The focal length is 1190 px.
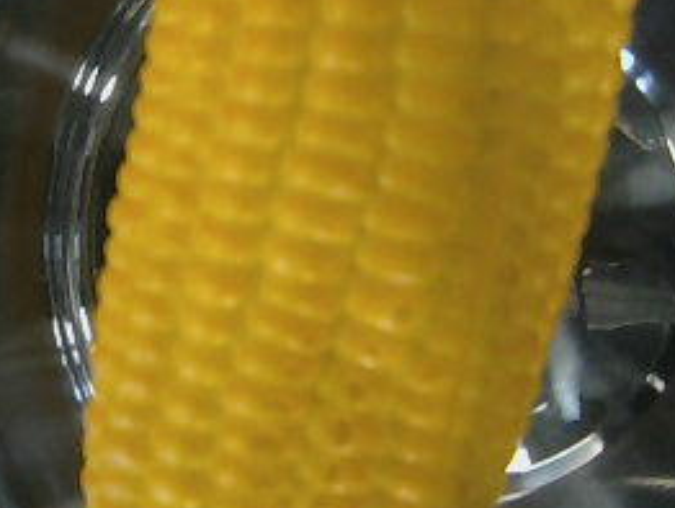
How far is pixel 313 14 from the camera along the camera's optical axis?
12.0 cm

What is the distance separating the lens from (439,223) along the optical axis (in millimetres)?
120

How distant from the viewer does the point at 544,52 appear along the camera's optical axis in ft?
0.402

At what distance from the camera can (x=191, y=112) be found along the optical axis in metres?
0.124

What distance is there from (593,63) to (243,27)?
36mm

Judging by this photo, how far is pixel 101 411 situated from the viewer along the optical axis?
0.130 metres

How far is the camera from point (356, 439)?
122 millimetres

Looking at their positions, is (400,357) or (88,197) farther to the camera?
(88,197)

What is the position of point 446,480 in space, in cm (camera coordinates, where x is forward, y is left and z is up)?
(12.6, -1.1, -2.3)

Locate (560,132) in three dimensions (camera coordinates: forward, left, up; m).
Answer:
(0.125, -0.022, 0.012)

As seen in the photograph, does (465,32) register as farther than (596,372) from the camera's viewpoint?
No

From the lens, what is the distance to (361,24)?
0.119 meters

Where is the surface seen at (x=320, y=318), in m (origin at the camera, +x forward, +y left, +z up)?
(0.120, 0.002, -0.006)

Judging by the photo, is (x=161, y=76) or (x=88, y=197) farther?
(x=88, y=197)

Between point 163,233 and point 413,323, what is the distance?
1.07 inches

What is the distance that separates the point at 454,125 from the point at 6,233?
195 mm

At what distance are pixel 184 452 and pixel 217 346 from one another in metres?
0.012

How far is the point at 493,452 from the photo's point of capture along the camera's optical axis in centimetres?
13.0

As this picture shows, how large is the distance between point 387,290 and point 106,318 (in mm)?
32

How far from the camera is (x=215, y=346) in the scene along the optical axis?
0.122 metres

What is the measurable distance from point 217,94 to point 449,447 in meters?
0.043
